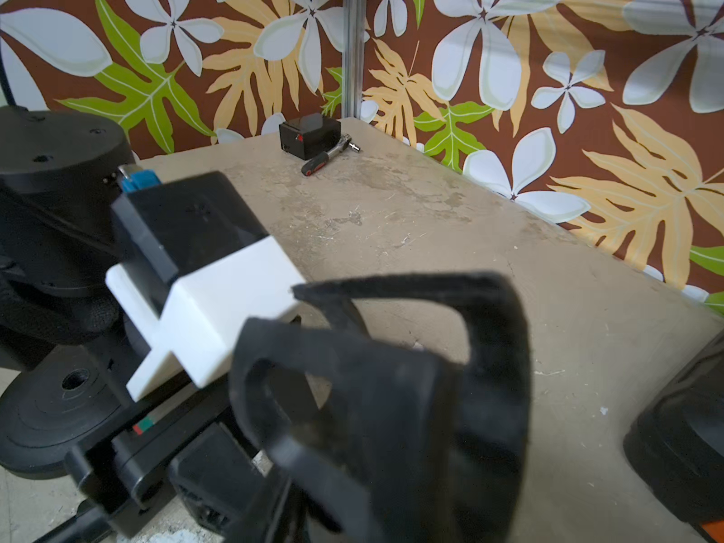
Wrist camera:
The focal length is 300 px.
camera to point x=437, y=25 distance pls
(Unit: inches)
21.7
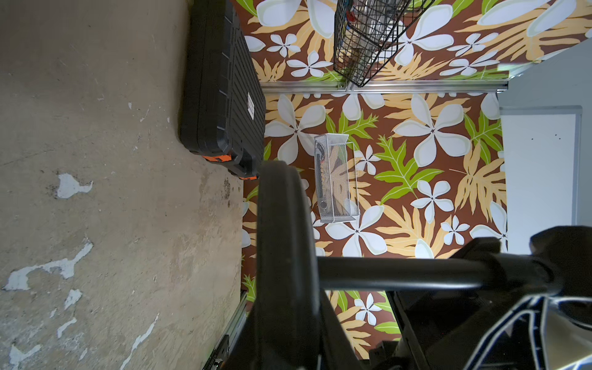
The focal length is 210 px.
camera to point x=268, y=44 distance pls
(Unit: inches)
22.9
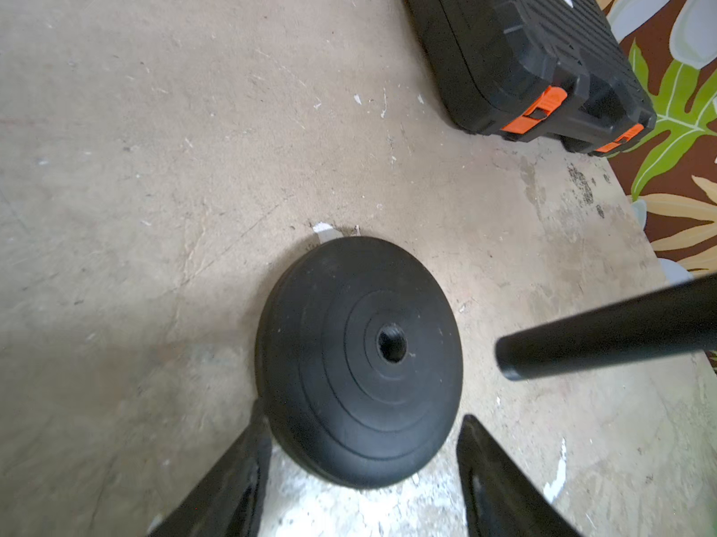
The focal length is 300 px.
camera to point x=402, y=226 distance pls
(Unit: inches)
7.9
